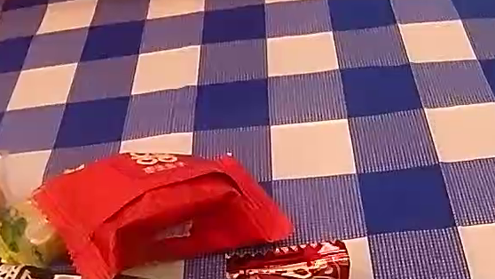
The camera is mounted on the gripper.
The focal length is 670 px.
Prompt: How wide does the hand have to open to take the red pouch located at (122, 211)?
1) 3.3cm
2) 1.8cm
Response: 1)

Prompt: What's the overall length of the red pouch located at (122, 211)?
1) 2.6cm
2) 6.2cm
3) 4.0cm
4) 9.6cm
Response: 2)

